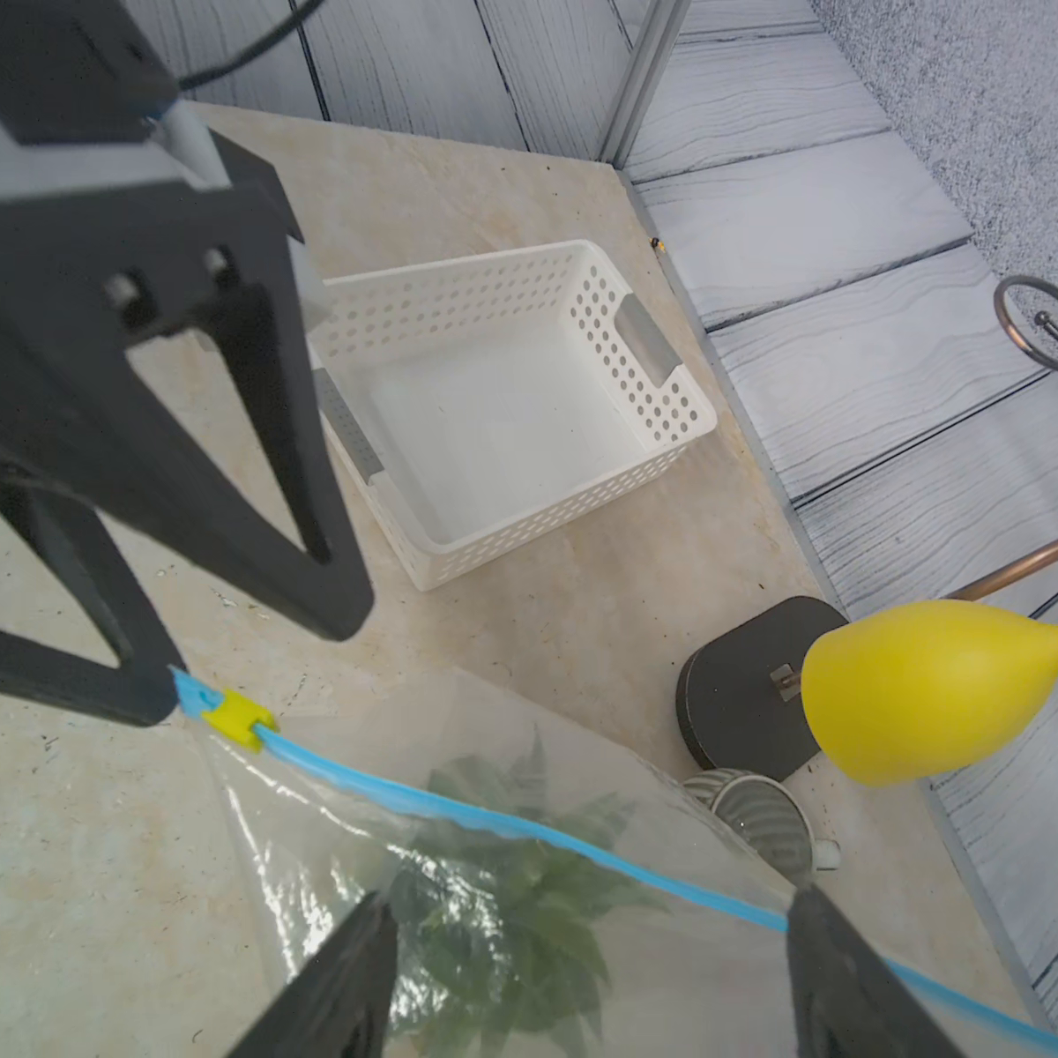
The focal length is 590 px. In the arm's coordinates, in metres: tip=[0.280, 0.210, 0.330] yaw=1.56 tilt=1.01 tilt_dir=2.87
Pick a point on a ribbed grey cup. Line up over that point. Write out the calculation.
Ribbed grey cup: at (760, 815)
Where the gripper would land: (392, 898)
Offset right in the picture ≈ 0.214 m
Offset up in the picture ≈ 0.046 m
Picture right, in the arm's axes = (cos(yaw), sin(yaw)) = (cos(1.56), sin(1.56)) = (0.011, 1.000)
Picture up, in the arm's axes = (-sin(yaw), cos(yaw)) = (-1.000, 0.011)
Move = offset right × picture right + offset up × picture up = 0.214 × (0.011, 1.000) + 0.046 × (-1.000, 0.011) = (-0.044, 0.215) m
Target = tip + move = (0.280, 0.210) + (-0.044, 0.215) = (0.236, 0.425) m
Distance to move = √((-0.044)² + 0.215²) = 0.219 m
Lined up already (within 0.02 m)? 0.219 ≥ 0.02, so no
